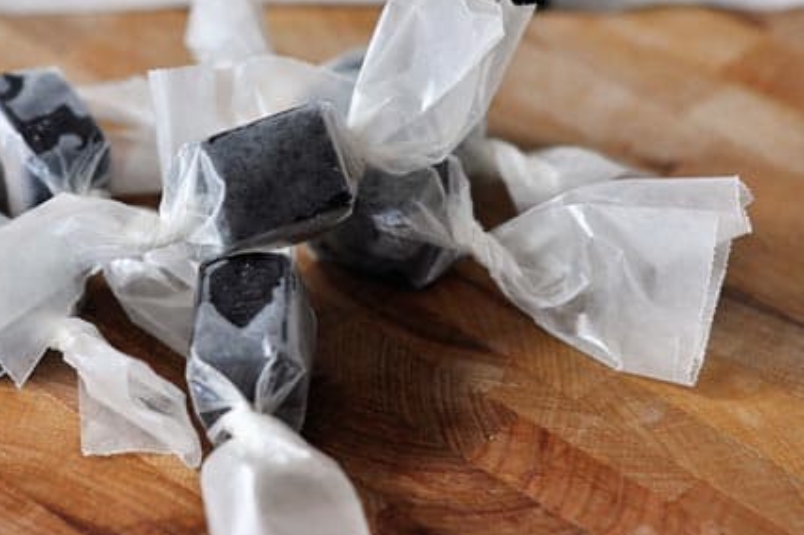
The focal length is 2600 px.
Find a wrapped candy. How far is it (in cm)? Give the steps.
Position in the image: (558, 189)
Endpoints: (162, 70), (710, 319)
Span in pixels = sqrt((710 - 162)**2 + (319 - 70)**2) = 602 px
Real span ~ 8.3 cm
Distance from the camera = focal length * real span / span in pixels = 2600 * 8.3 / 602 = 35.8 cm
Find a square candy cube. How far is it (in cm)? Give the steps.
Position in the image: (251, 338)
Endpoints: (251, 253), (258, 411)
Span in pixels = sqrt((258 - 251)**2 + (411 - 253)**2) = 158 px
Real span ~ 2.0 cm
Distance from the camera = focal length * real span / span in pixels = 2600 * 2.0 / 158 = 32.9 cm
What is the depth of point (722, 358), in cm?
36.1
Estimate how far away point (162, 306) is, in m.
0.359
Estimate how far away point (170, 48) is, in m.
0.422
